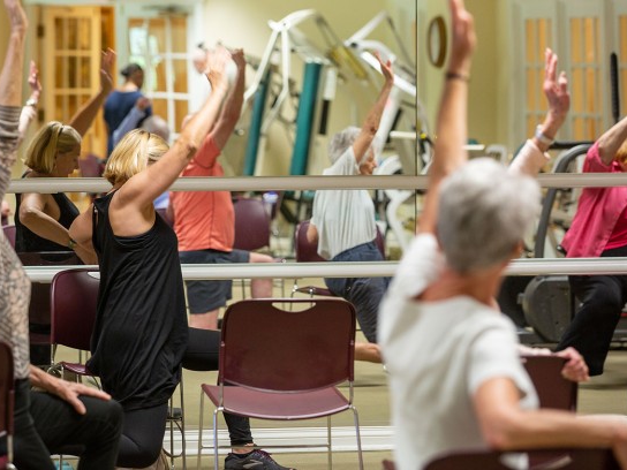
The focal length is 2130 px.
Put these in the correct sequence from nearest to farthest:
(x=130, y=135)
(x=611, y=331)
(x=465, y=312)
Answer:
(x=465, y=312)
(x=130, y=135)
(x=611, y=331)

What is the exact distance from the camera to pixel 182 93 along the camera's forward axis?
1552 cm

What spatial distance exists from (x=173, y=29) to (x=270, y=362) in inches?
349

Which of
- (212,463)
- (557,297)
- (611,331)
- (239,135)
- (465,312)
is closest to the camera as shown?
(465,312)

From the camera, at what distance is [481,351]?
3.44 meters

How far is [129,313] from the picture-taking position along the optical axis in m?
6.56

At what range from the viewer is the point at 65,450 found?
597cm

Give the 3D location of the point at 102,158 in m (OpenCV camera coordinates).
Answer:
(-1.37, -0.50, 13.78)

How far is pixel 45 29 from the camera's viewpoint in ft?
43.5

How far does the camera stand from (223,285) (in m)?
11.0

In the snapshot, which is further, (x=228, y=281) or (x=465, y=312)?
(x=228, y=281)

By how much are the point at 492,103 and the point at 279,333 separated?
30.8 ft

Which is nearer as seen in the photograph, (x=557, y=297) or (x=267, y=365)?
(x=267, y=365)

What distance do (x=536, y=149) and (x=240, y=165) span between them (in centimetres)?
1166

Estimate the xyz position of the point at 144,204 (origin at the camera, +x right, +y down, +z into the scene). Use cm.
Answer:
(-50, -9, 635)

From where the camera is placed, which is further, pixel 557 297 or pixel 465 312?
pixel 557 297

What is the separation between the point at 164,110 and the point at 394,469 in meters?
10.5

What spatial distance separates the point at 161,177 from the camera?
6210mm

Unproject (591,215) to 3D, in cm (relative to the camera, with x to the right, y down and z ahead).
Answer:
(139, -10, 1068)

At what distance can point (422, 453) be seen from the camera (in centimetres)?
369

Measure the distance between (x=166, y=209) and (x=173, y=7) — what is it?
10.5ft

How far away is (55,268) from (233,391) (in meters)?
1.13

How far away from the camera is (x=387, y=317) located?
3.76 metres
